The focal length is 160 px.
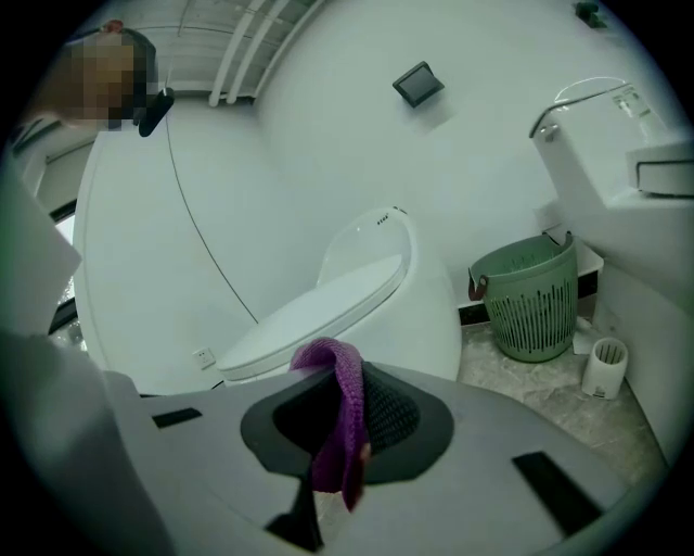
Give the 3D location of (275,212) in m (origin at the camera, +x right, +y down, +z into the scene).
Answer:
(-0.557, -0.505, 1.120)

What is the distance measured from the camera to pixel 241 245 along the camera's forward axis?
2.946 feet

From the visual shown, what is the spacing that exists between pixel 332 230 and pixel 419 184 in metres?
0.614

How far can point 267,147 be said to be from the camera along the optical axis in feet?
3.962

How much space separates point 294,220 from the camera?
3.977 ft

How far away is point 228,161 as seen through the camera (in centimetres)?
92.9

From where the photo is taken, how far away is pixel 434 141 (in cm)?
53.3

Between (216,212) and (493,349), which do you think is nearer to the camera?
(493,349)

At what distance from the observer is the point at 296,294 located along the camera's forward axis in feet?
3.496

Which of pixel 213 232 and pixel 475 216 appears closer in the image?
pixel 475 216

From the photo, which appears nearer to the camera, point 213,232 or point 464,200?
point 464,200

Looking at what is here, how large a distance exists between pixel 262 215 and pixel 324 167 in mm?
541

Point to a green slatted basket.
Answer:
(531, 299)

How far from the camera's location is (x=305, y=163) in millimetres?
1011

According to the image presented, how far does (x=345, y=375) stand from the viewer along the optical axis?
9.5 cm

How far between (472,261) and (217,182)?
1589 millimetres

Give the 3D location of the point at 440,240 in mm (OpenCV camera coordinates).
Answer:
(416, -178, 684)

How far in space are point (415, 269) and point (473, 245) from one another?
51.8cm
